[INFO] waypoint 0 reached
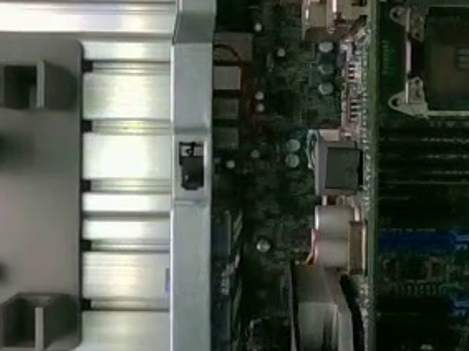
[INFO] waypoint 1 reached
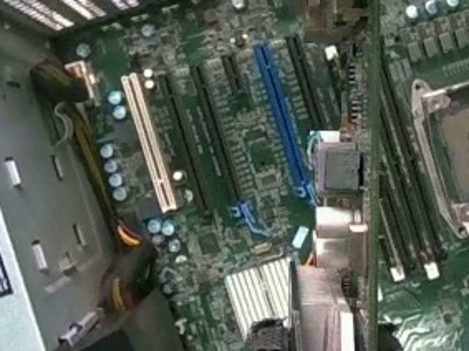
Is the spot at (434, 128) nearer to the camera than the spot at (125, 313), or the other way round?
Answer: The spot at (125, 313) is closest.
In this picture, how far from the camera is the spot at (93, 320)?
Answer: It's 32.8 centimetres away.
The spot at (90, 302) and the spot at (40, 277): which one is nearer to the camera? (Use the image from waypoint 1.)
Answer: Looks like the spot at (40, 277).
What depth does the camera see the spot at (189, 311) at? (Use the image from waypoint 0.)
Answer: Roughly 27.0 centimetres.
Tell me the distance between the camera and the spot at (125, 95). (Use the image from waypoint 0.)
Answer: Somewhere near 44.0 centimetres.
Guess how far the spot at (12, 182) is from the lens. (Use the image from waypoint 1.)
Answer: Maybe 29.1 centimetres.
